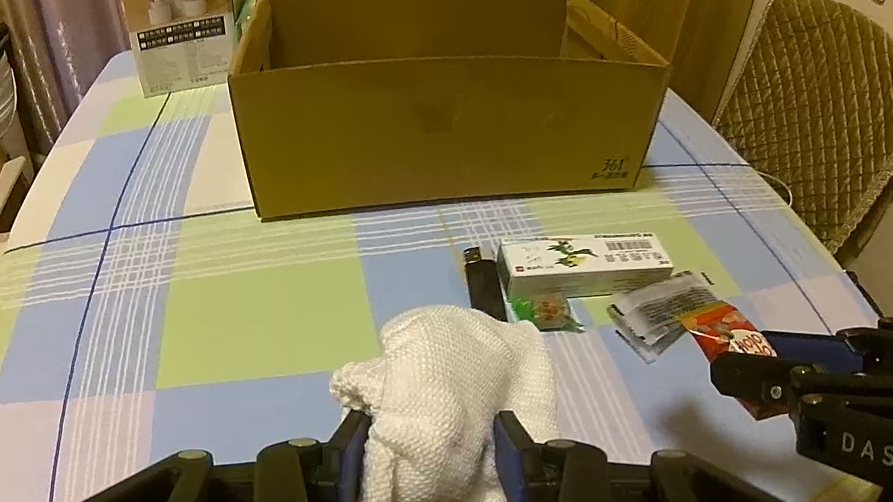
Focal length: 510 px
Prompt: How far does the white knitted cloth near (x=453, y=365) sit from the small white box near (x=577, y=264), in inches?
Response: About 9 inches.

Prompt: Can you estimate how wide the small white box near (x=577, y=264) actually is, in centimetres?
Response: About 4 centimetres.

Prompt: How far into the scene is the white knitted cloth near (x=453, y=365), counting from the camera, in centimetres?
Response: About 14 centimetres.

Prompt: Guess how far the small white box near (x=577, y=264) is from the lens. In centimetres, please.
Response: About 34 centimetres.

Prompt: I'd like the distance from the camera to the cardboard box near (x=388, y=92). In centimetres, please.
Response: About 33 centimetres.

